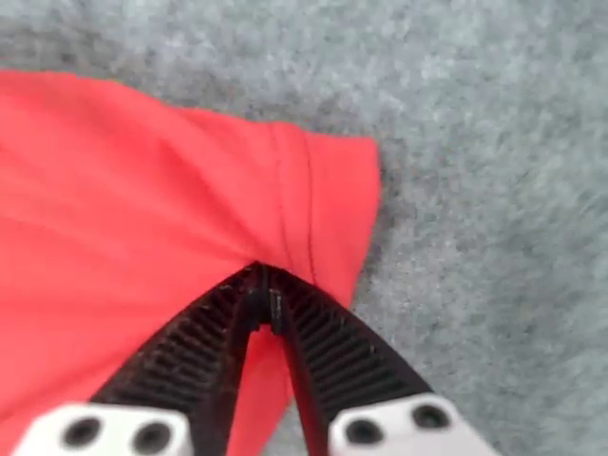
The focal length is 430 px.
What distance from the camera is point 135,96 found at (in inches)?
4.24

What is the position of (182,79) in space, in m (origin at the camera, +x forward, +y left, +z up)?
(0.109, 0.029, 0.036)

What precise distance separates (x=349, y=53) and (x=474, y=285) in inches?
3.00

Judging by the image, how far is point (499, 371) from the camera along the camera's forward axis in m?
0.14

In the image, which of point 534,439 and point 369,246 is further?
point 534,439

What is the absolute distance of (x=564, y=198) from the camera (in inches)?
4.85

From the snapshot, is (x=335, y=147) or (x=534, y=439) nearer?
(x=335, y=147)

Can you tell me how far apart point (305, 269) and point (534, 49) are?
0.08m

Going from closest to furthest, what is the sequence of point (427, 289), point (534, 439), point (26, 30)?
point (26, 30) < point (427, 289) < point (534, 439)

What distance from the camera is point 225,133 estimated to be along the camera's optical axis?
11.0cm

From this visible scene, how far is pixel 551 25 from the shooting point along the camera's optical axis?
109mm

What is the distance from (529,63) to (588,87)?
0.060ft

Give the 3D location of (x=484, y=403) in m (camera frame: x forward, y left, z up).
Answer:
(0.144, -0.061, -0.060)

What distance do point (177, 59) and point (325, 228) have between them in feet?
0.19

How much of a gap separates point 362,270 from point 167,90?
7.2 centimetres

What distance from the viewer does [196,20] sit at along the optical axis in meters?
0.10

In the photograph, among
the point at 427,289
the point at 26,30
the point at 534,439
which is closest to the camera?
the point at 26,30

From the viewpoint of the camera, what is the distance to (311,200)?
0.378ft

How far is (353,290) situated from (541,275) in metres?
0.06

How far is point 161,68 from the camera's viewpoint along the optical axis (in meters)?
0.11

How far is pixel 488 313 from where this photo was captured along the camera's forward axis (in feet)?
0.44

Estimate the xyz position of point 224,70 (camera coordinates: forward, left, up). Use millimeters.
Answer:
(108, 19, 38)
